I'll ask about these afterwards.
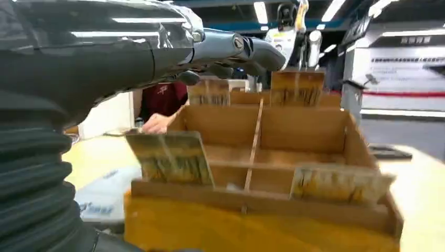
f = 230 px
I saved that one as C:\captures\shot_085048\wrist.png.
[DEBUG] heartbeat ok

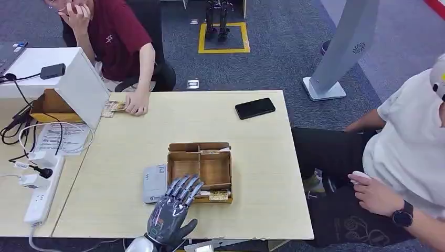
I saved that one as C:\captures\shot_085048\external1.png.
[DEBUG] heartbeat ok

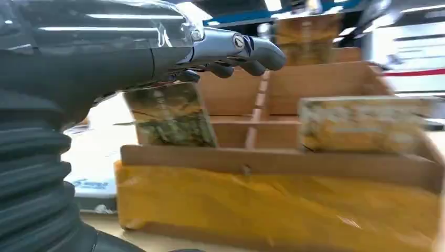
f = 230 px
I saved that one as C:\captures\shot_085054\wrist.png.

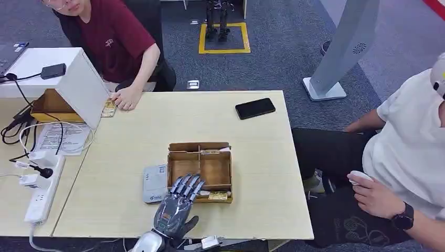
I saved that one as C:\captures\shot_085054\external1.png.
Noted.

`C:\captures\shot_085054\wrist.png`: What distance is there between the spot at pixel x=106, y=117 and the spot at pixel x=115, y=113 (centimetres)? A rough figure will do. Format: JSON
{"answer_cm": 3}
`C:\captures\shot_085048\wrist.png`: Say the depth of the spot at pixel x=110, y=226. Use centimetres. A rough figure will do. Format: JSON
{"answer_cm": 20}
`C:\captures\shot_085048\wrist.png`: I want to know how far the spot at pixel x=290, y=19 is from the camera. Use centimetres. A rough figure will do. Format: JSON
{"answer_cm": 210}
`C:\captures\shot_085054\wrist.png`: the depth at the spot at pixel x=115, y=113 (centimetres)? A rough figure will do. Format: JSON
{"answer_cm": 63}
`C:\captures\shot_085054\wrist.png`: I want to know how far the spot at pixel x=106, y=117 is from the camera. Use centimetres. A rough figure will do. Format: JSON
{"answer_cm": 61}
